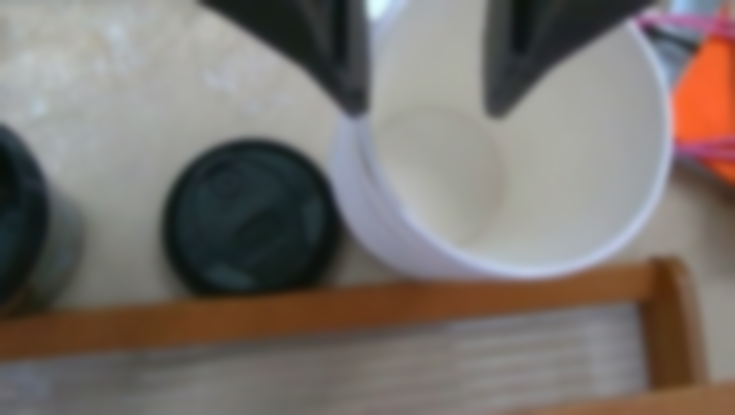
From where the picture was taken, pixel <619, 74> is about 0.177 m away.
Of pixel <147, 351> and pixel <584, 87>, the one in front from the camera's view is pixel <584, 87>.
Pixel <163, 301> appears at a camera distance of 0.308 m.
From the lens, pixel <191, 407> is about 0.324 m away.
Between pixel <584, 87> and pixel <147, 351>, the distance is 0.246 m.
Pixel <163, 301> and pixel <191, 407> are 0.057 m apart.
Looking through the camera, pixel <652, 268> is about 0.333 m away.
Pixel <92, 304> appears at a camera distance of 0.325 m.
